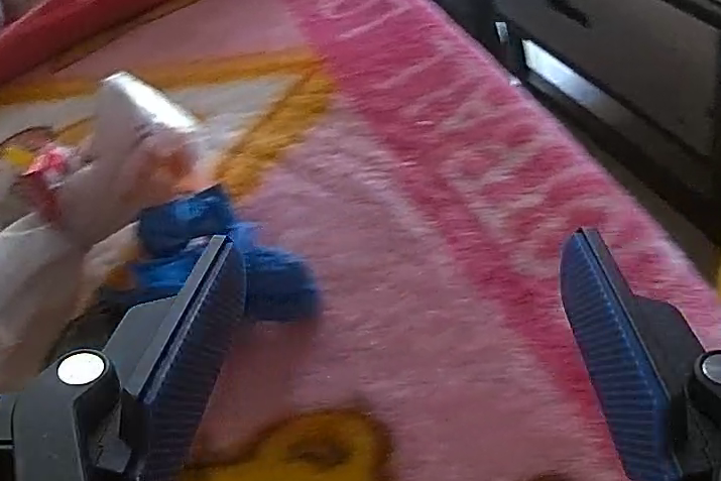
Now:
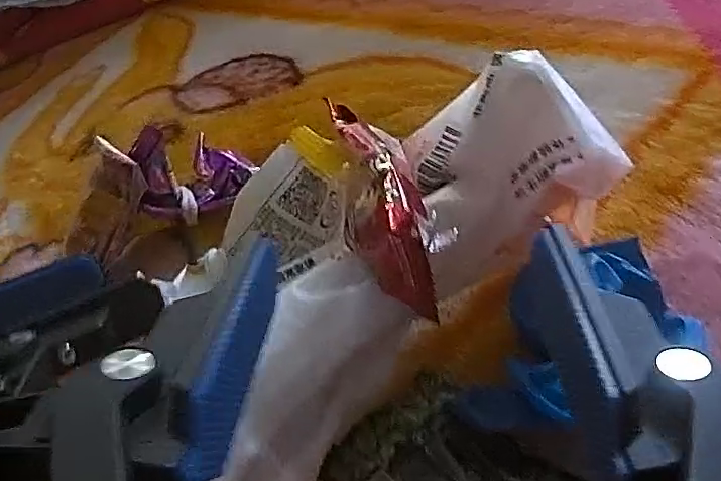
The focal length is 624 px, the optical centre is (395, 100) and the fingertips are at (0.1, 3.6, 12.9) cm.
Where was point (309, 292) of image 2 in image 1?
[13, 232]
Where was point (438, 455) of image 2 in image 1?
[99, 326]
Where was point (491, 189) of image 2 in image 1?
[111, 162]
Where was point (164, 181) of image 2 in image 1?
out of view
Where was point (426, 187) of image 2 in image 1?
[77, 167]
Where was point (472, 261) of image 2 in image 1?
[109, 207]
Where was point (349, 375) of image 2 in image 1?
[46, 277]
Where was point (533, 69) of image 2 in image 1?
[117, 84]
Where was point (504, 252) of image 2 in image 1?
[127, 201]
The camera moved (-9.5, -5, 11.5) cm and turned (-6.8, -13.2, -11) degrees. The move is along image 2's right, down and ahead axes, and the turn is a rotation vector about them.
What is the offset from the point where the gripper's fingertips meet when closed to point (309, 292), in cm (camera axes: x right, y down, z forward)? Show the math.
In image 1: (13, 232)
Lens distortion: noticeable, but triangulation still works here
With the camera's turn undone = (13, 232) rotated by (6.8, 13.2, 11) degrees = (182, 93)
Disparity in y = 93 − 292 = -199 px
Pixels from centre = 93 − 100 = -7 px
Depth = (focal length × move down − pixels from centre × move ahead) / disparity = (624 × (-5) − (-7) × 11.5) / (-199) = (-3120 − (-80.5)) / (-199) = -3039.5 / (-199) = 15.3 cm
Right of the camera ≈ -2.2 cm
Down from the camera ≈ 4.9 cm
From the fingertips = (right, down, depth) − fingertips = (-2.2, 4.9, 15.3) − (0.1, 3.6, 12.9) = (-2.3, 1.3, 2.4) cm
Is that point where the fingertips would close? no
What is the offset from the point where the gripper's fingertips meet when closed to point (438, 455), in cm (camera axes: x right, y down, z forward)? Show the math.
In image 1: (99, 326)
Lens distortion: noticeable, but triangulation still works here
With the camera's turn undone = (99, 326) rotated by (6.8, 13.2, 11) degrees = (239, 191)
Disparity in y = 191 − 455 = -264 px
Pixels from centre = 191 − 100 = 91 px
Depth = (focal length × move down − pixels from centre × move ahead) / disparity = (624 × (-5) − 91 × 11.5) / (-264) = (-3120 − 1046.5) / (-264) = -4166.5 / (-264) = 15.8 cm
Right of the camera ≈ 1.2 cm
Down from the camera ≈ 10.2 cm
From the fingertips = (right, down, depth) − fingertips = (1.2, 10.2, 15.8) − (0.1, 3.6, 12.9) = (1.1, 6.6, 2.9) cm
Is that point where the fingertips would close? no
